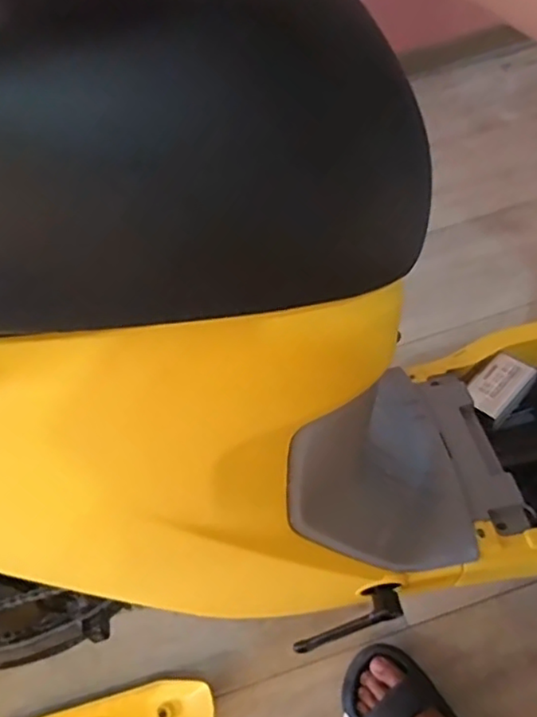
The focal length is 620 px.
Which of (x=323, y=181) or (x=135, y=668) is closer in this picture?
(x=323, y=181)

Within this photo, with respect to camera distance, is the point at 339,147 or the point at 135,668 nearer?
the point at 339,147

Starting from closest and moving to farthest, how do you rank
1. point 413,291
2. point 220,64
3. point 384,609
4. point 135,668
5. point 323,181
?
point 220,64
point 323,181
point 384,609
point 135,668
point 413,291

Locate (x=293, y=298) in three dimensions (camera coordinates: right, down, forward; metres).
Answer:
(0.013, -0.030, 0.318)

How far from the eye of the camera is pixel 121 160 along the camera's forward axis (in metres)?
0.286

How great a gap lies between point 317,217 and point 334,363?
0.084 meters

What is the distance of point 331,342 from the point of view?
0.341 m

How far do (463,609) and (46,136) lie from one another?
77.2 cm

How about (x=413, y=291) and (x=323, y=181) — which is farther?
(x=413, y=291)

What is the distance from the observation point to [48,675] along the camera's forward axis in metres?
0.792

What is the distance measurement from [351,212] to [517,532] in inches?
16.20

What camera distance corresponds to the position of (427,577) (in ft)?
1.878

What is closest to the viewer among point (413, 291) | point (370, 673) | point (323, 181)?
point (323, 181)

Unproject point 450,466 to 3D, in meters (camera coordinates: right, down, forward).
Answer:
(0.183, 0.108, 0.624)

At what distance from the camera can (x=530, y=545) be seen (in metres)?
0.573

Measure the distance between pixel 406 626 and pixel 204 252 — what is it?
2.252ft

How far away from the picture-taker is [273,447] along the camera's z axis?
39.3 cm

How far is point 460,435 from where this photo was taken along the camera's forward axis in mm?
651

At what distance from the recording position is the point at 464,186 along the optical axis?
1.216 meters

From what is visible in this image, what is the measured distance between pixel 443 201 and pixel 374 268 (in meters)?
1.005

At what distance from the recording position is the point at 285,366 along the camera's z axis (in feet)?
1.103

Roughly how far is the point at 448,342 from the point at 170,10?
844 mm

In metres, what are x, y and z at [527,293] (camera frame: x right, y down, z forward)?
(0.443, -0.110, 1.076)
